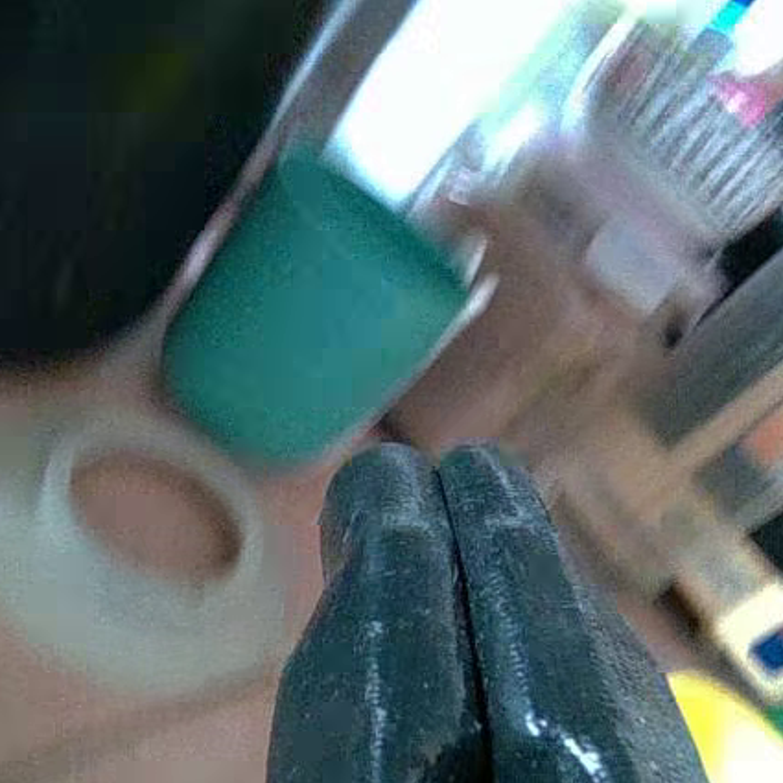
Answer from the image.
Query: Hey, how wide's the green cup?
Result: 76 mm
